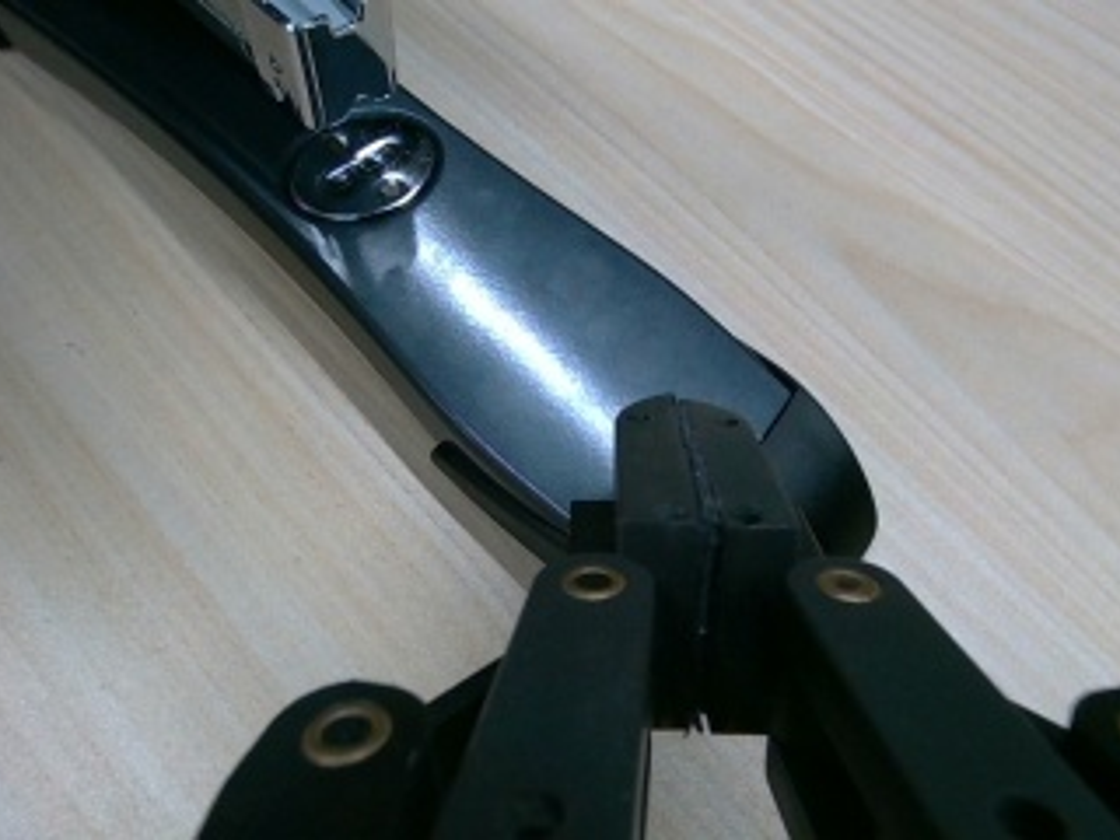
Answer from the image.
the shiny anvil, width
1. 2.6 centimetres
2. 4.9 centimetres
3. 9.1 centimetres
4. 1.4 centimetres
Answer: 1
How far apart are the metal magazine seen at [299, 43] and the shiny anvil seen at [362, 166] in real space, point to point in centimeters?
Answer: 2.2 centimetres
